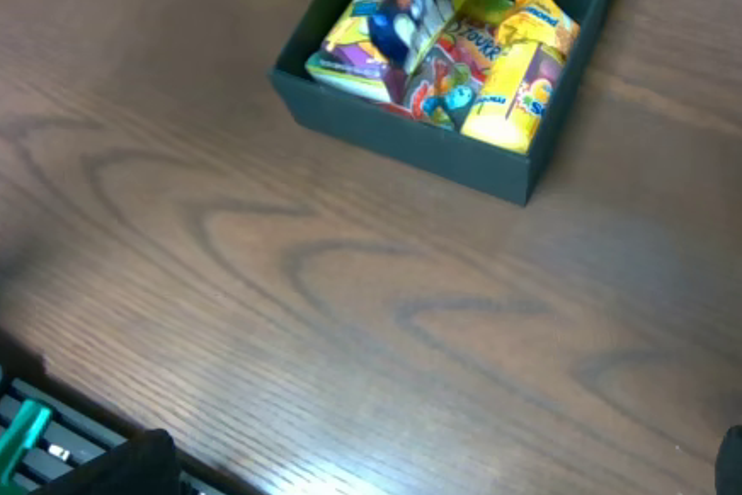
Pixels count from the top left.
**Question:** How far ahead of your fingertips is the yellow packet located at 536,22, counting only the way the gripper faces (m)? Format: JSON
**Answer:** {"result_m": 0.386}

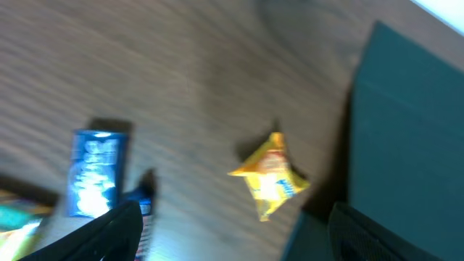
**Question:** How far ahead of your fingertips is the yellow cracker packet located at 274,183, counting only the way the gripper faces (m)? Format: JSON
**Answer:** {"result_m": 0.106}

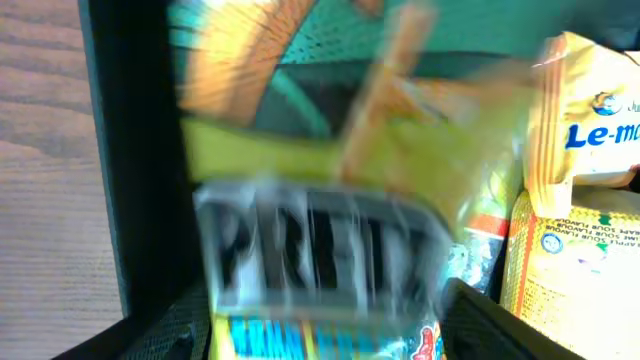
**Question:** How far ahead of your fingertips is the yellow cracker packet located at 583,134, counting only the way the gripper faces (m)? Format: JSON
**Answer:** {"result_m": 0.038}

